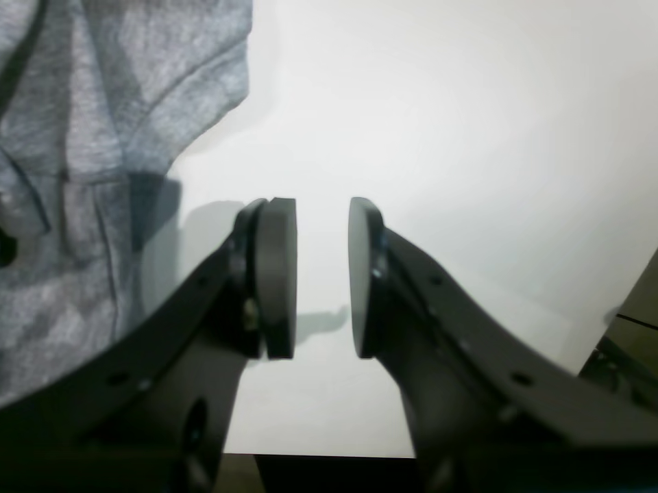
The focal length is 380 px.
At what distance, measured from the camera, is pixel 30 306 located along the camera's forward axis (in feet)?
0.492

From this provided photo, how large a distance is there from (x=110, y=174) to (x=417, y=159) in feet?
0.456

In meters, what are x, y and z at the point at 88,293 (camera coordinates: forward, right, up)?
(0.160, -0.100, -0.020)

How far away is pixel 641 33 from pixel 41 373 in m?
0.357

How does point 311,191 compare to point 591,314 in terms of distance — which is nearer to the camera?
point 311,191

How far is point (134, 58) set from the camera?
0.136m

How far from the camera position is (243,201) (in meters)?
0.172

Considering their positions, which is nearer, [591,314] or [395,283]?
[395,283]

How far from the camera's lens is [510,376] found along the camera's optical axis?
0.056 metres

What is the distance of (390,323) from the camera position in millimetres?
87

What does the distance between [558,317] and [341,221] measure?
21.1cm

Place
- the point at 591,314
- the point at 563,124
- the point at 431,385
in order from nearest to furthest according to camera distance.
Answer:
the point at 431,385 < the point at 563,124 < the point at 591,314

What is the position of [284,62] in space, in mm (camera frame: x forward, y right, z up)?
(158, -18, 77)

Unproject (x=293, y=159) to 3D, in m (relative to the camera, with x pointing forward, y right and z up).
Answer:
(0.174, -0.016, 0.040)

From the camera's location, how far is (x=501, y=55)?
18.7 cm

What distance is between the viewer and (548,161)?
0.223 metres

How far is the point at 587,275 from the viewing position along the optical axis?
283mm

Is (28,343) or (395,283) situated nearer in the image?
(395,283)

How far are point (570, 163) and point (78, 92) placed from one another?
257mm

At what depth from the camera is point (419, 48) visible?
17.3 cm

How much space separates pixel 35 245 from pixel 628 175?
1.128 feet

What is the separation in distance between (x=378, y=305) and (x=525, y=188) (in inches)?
7.10

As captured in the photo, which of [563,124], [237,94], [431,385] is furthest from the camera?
[563,124]
